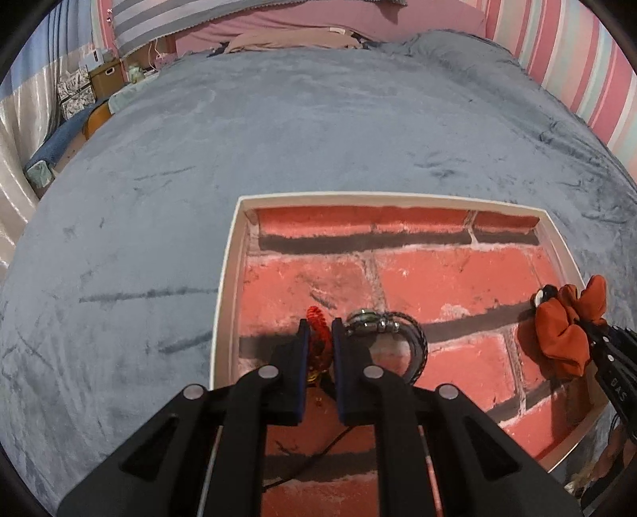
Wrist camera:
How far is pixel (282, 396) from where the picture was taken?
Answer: 6.6 cm.
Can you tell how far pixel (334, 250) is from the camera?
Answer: 18.9 cm.
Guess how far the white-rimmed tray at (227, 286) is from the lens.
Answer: 13.8 cm.
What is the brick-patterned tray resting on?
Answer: The tray is on a bed with a grey cover.
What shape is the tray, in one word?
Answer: Rectangular
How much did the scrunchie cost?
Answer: Can't tell from the photo.
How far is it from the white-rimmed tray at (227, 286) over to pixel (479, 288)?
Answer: 19.3 cm.
